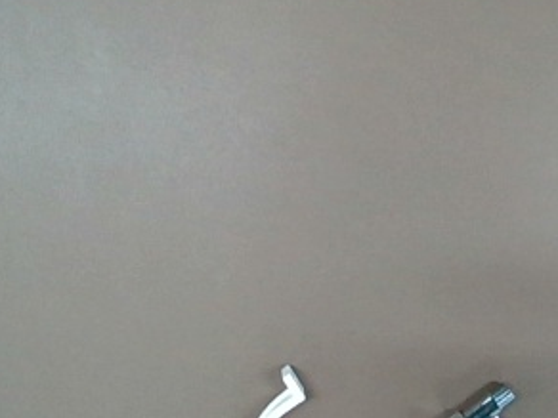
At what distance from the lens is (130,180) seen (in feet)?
2.035

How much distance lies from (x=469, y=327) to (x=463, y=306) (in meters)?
0.019

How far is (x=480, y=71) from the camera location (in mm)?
600

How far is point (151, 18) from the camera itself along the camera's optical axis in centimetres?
61.4

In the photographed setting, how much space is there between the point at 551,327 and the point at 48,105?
0.449 meters

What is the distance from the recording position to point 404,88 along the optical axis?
60.4 centimetres

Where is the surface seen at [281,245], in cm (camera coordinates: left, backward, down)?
(-0.4, -61.5, 3.0)

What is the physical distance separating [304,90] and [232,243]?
13.8 centimetres

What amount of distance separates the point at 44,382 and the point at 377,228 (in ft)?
0.975

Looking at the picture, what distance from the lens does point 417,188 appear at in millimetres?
606

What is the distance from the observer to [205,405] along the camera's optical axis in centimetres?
62.3

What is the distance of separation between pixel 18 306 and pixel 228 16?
288 millimetres

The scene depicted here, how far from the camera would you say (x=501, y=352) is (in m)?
0.607

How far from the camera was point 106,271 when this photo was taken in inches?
24.58

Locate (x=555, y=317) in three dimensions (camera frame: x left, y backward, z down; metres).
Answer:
(-0.234, -0.603, 0.093)

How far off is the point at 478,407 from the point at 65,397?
337mm

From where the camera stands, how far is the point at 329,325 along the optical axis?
0.615 m

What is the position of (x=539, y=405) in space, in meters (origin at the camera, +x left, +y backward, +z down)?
(-0.223, -0.606, 0.169)
